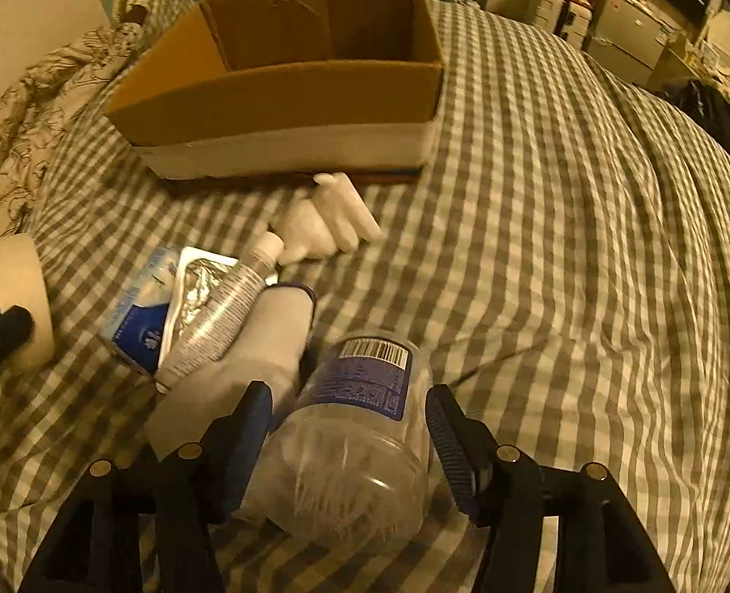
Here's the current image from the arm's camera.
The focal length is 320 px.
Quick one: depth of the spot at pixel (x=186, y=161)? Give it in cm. The camera is 17.6 centimeters from the spot at pixel (x=186, y=161).
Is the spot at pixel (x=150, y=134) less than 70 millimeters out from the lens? No
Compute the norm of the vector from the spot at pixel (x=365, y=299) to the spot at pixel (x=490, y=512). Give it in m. It's about 0.138 meters.
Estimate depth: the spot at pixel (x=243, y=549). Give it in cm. 10.9 centimeters from the camera.
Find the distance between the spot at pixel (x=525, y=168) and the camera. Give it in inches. The spot at pixel (x=525, y=168) sits about 7.8 inches away.
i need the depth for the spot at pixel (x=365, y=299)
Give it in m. Roughly 0.186 meters.
